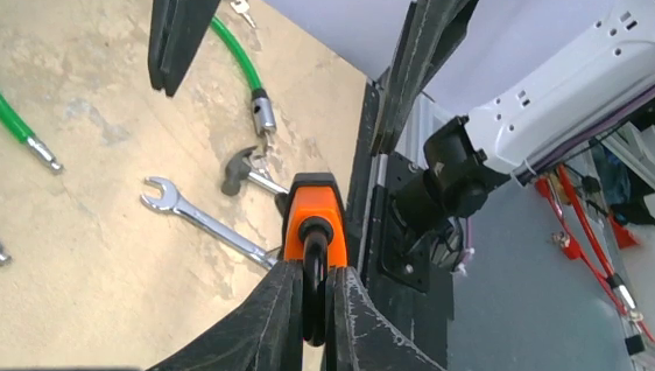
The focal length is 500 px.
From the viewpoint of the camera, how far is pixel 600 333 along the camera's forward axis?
2.495ft

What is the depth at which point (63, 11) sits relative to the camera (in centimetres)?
49.0

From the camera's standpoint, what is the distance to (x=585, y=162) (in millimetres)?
1104

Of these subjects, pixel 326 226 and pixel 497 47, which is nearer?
pixel 326 226

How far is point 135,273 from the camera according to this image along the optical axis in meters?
0.39

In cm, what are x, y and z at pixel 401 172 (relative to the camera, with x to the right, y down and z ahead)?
(9.8, -1.8, 66.6)

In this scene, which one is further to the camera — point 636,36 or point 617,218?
point 617,218

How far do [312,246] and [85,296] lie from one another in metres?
0.28

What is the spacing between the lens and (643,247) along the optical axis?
265.1cm

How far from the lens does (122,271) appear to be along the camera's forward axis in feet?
1.27

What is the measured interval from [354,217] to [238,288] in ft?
0.61

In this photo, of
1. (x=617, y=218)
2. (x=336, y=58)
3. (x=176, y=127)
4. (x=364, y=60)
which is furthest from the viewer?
(x=617, y=218)

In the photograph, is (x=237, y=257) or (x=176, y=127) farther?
(x=176, y=127)

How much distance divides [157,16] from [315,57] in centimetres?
58.1

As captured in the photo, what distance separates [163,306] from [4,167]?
6.14 inches

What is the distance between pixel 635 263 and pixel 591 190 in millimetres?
1993

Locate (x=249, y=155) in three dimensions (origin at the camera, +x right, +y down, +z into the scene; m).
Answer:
(-0.080, -0.031, 0.525)

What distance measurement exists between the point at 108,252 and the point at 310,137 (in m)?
0.29

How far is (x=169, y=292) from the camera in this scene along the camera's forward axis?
1.310 ft

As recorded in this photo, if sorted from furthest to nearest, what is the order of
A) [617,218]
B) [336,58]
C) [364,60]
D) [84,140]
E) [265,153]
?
[617,218] > [364,60] > [336,58] > [265,153] > [84,140]

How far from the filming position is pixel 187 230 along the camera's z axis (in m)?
0.44

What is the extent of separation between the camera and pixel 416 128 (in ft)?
2.52

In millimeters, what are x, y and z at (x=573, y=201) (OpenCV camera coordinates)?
(451, 29, 903)
